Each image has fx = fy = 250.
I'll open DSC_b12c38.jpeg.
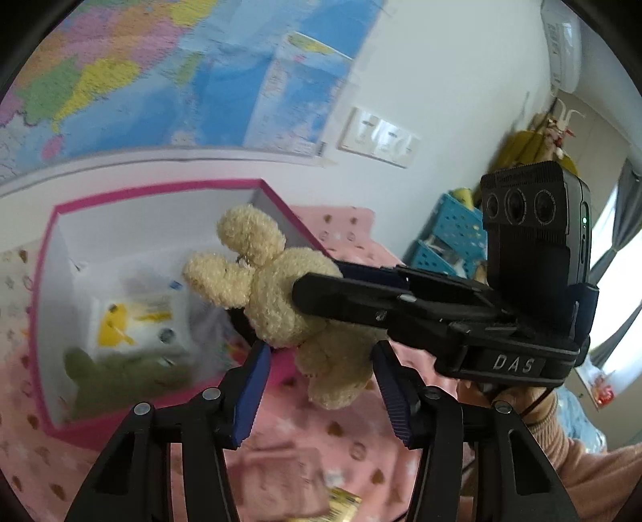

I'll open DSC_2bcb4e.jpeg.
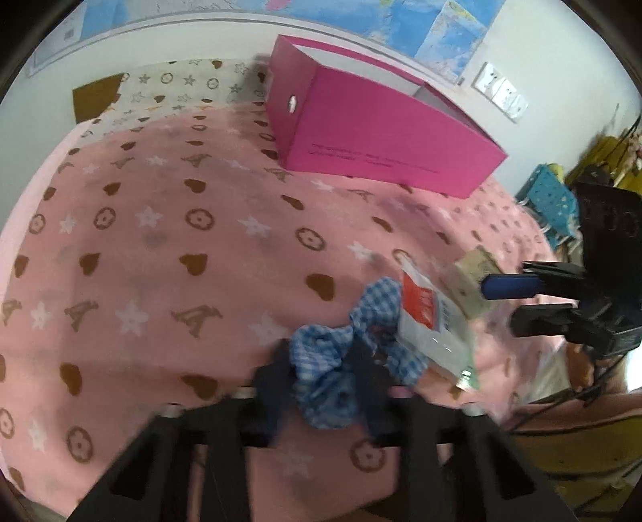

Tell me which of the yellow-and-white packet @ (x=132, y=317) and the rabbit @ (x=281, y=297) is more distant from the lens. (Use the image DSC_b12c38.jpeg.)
The yellow-and-white packet

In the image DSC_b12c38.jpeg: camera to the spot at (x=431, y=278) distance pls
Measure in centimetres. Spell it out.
Fifteen centimetres

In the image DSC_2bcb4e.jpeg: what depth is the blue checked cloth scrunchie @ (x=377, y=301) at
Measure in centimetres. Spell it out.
Thirteen centimetres

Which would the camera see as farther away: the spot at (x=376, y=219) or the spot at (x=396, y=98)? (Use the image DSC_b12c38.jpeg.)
The spot at (x=376, y=219)

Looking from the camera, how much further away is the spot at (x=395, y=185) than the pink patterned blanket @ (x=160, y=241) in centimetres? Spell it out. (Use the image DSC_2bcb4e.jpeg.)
Thirteen centimetres

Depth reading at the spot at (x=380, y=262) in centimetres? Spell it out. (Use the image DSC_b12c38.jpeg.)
Fifty-one centimetres

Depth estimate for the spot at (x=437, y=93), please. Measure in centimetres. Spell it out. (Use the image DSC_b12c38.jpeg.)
Forty centimetres

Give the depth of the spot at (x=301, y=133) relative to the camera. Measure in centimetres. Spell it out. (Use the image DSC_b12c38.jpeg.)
Thirty-four centimetres

